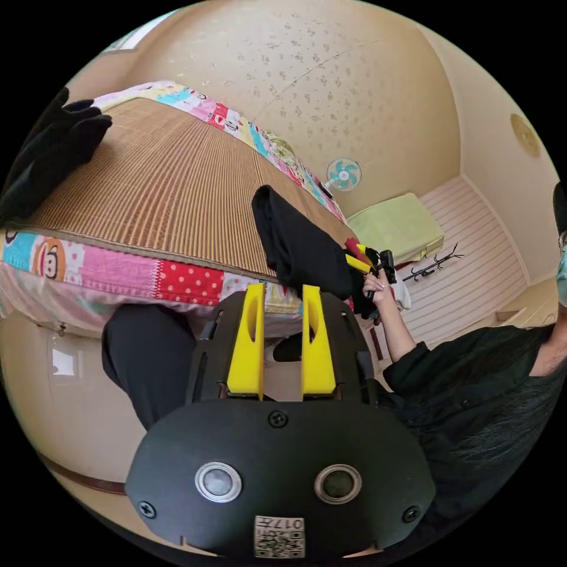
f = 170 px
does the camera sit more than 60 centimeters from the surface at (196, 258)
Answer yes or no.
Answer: no
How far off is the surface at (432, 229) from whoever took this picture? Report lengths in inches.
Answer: 70.7 inches
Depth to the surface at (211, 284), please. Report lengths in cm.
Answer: 28.4 centimeters
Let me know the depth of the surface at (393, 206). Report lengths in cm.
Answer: 218.4 centimeters
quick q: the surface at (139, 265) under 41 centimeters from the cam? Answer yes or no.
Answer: yes
